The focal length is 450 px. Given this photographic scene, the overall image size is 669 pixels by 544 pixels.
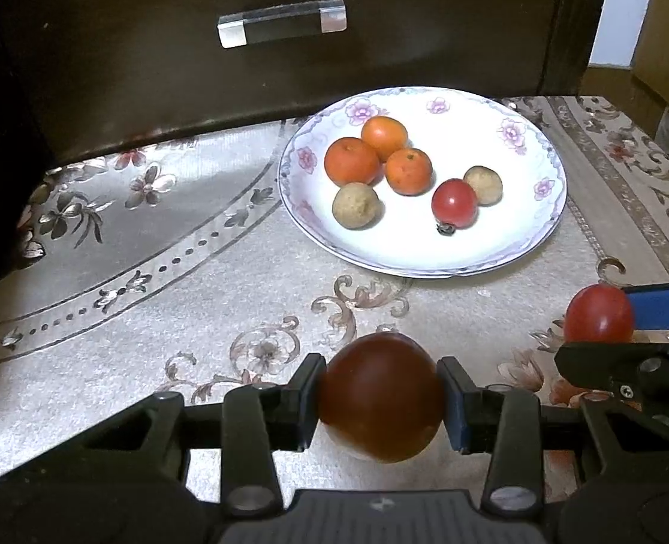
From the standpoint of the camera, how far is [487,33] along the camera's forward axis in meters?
0.305

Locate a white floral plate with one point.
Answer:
(503,242)

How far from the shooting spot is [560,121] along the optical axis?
332 millimetres

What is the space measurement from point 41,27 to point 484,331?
1.217 feet

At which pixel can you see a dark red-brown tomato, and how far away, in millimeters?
[380, 397], 118 millimeters

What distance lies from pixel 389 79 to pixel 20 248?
0.329 metres

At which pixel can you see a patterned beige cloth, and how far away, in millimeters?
(138, 301), 256 millimeters

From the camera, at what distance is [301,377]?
0.409 feet

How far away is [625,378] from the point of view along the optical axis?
0.113 m

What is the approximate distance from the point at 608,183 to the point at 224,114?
0.305 m

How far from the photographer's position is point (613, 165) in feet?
0.969

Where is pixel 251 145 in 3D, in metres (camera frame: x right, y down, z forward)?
(-0.066, -0.097, 0.332)

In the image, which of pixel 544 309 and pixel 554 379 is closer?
pixel 554 379

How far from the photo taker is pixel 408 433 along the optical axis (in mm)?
119

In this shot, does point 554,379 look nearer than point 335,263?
Yes

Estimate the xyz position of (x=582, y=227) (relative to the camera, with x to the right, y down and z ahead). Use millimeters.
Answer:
(163, -29, 261)

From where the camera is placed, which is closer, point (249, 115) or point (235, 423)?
point (235, 423)

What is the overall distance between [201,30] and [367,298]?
22.3 centimetres

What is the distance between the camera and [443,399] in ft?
0.410

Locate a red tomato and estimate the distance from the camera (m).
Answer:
[455, 203], 0.247 m

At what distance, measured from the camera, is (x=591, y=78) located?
74.8 cm
